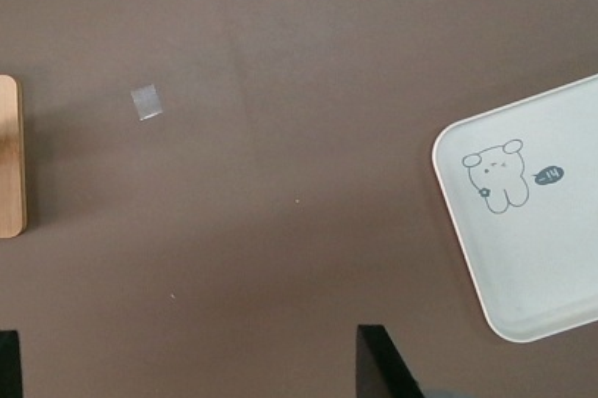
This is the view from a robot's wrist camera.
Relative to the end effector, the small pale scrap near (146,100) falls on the left.
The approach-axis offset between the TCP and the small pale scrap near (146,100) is 0.403 meters.
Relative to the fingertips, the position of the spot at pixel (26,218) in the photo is higher.
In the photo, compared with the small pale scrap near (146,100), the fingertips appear lower.
